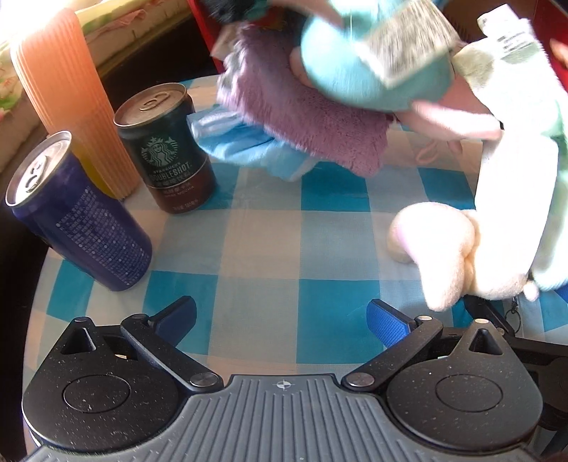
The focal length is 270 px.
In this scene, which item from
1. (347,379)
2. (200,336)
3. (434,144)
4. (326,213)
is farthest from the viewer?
(434,144)

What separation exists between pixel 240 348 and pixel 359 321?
0.07m

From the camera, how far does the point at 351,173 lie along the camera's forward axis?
8.48 inches

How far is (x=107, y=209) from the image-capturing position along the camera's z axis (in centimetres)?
12.4

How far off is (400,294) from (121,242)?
0.594 ft

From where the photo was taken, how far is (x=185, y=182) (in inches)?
6.94

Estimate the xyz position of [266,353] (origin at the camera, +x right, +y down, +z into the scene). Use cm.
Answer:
(-1.0, 6.7, 14.9)

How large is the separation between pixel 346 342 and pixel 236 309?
2.82 inches

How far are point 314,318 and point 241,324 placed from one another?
46 mm

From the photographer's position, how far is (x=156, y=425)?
4.2 centimetres

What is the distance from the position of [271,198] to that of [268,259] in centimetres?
5.3

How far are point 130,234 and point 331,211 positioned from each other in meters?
0.14

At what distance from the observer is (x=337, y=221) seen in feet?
0.63

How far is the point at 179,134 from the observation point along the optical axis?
14.6 cm

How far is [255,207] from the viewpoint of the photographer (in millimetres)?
203

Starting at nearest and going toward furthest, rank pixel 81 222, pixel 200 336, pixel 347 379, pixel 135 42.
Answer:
pixel 347 379, pixel 81 222, pixel 200 336, pixel 135 42

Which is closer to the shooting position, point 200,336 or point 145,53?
point 200,336

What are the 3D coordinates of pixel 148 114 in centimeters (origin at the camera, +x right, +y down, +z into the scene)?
(-8.2, -7.7, 13.4)

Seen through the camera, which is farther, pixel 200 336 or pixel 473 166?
pixel 473 166

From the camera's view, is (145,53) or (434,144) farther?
(145,53)

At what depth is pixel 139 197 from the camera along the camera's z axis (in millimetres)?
216

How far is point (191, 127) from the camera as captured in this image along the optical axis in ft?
0.44

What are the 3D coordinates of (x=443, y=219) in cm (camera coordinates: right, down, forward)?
(8.3, -1.1, 11.9)
